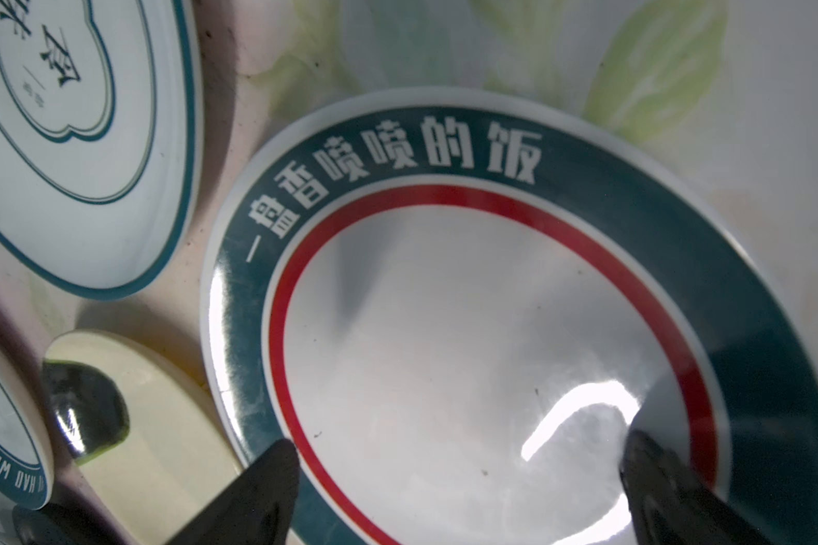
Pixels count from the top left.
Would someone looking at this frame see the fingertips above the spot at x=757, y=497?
yes

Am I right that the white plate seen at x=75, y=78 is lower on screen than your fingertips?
no

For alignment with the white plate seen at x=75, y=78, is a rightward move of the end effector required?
no

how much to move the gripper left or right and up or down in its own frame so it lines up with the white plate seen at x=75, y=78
146 mm left, 83 mm up

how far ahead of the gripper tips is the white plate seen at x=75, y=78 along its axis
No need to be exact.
around 91 mm

